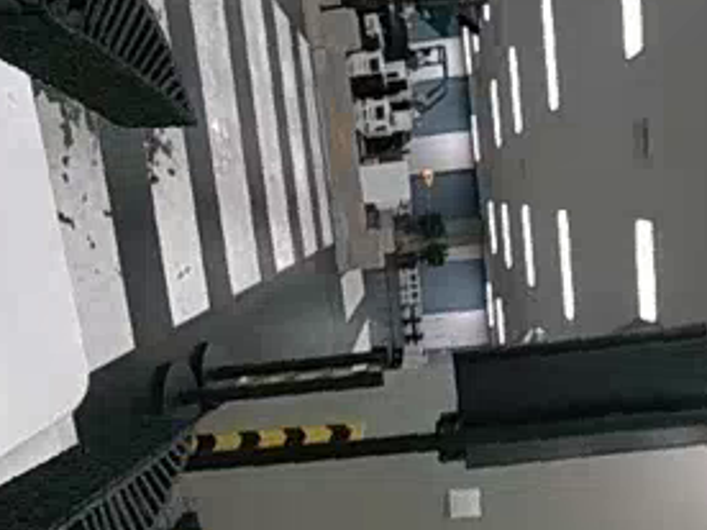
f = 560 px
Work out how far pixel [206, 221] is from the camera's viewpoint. around 2.93 m
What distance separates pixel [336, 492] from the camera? around 2.27 m
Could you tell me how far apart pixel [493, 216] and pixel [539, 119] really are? around 5.26 m
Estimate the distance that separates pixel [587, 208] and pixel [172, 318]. around 4.16 m
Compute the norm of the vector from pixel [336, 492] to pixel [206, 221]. around 1.50 m
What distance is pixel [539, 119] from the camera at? around 6.90 m
